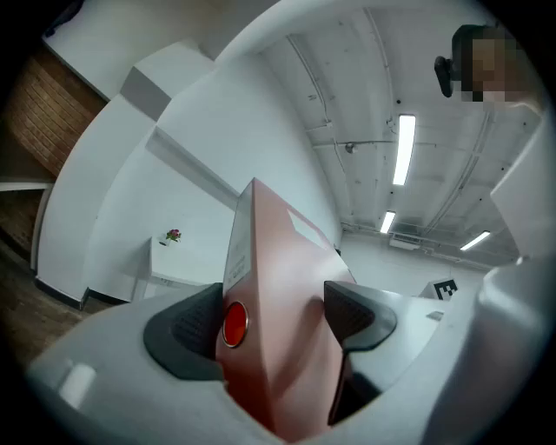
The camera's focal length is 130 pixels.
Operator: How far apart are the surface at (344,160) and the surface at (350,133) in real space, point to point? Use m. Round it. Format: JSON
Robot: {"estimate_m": 0.7}
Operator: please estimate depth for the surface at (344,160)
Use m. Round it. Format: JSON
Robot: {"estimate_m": 2.5}
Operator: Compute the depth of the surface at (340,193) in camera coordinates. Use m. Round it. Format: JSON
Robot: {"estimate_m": 3.2}
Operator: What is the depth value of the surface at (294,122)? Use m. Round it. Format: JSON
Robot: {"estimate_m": 1.7}
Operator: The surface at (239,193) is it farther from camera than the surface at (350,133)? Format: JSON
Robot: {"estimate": false}
